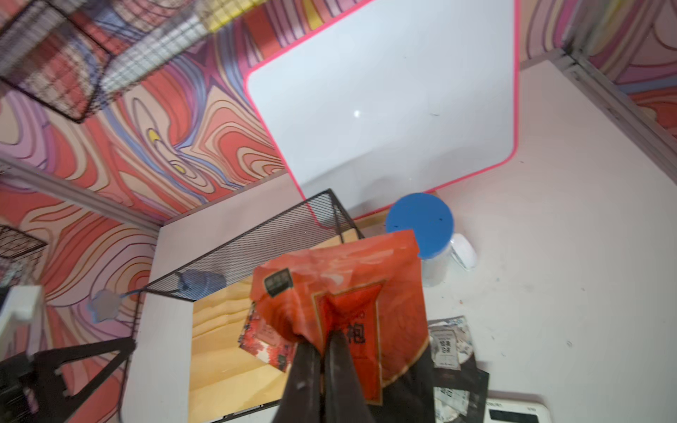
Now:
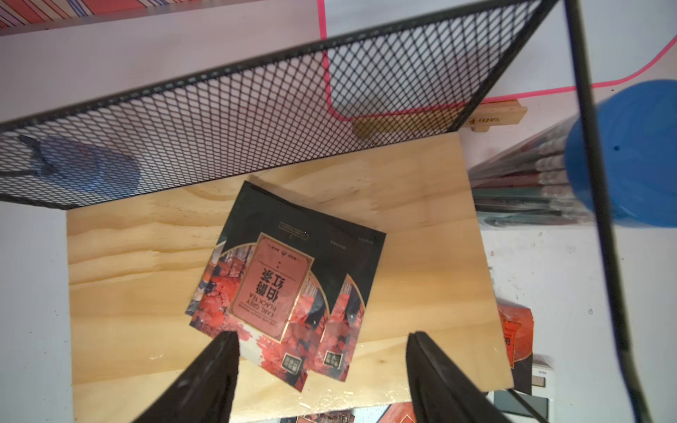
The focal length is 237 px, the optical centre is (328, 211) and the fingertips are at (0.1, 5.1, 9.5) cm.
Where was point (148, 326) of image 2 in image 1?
[224, 353]
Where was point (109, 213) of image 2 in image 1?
[209, 300]
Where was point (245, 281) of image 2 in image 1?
[261, 319]
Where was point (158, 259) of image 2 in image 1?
[227, 318]
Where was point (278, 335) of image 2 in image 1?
[275, 344]
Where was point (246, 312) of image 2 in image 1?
[262, 335]
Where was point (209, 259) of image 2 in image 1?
[248, 313]
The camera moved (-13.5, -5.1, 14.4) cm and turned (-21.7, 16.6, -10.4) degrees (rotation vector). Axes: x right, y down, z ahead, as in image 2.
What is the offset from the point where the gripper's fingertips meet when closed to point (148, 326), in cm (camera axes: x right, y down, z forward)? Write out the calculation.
Same point in image 1: (224, 353)
Lens distortion: small, but non-square pixels can throw off triangulation
Depth ≈ 16.5 cm
Right of the camera ≈ -12.5 cm
Down from the camera ≈ 7.5 cm
Offset = (right, down, depth) − fingertips = (-12.5, 7.5, 16.5) − (0.1, 5.1, 9.5) = (-12.6, 2.4, 7.0) cm
If I closed now, would that point be between the fingertips? no
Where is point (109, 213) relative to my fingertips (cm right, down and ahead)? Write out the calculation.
Same point in image 1: (209, 300)
Lens distortion: small, but non-square pixels can throw off triangulation
Depth ≈ 17.8 cm
Right of the camera = (x − centre x) × depth / focal length = (109 − 328) × 17.8 / 237 = -16.4 cm
Down from the camera = (y − centre y) × depth / focal length = (213 − 211) × 17.8 / 237 = 0.2 cm
Offset = (right, down, depth) − fingertips = (-16.4, 0.2, 17.8) − (0.1, 5.1, 9.5) = (-16.5, -4.9, 8.3) cm
If I closed now, would that point be between the fingertips? no
